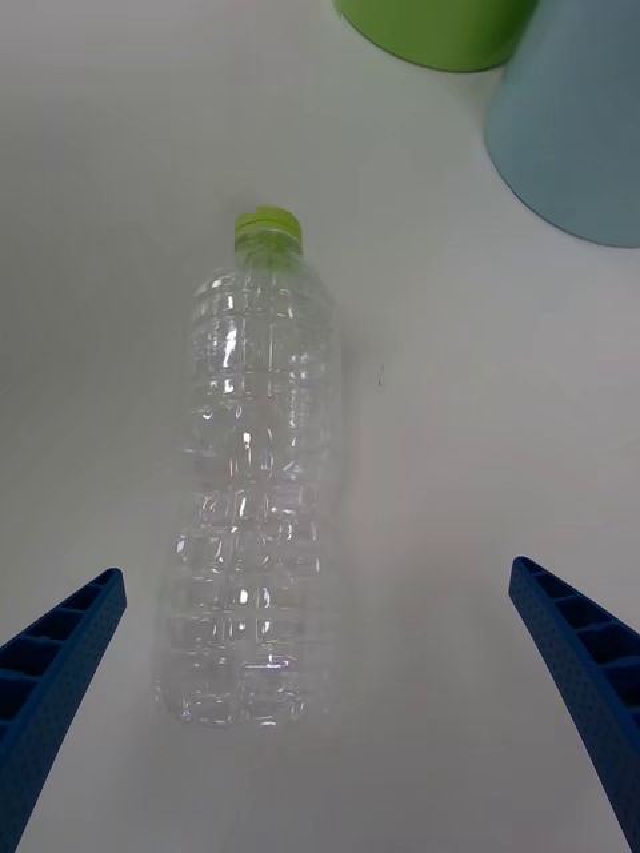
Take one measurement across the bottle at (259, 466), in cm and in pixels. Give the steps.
Actual size ≈ 19.8 cm
Edges: (242, 721), (277, 209)
Apparent size = √((277 - 242)² + (721 - 209)²) = 513 px
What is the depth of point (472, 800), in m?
0.204
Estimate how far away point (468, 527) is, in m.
0.242
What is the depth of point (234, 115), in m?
0.304
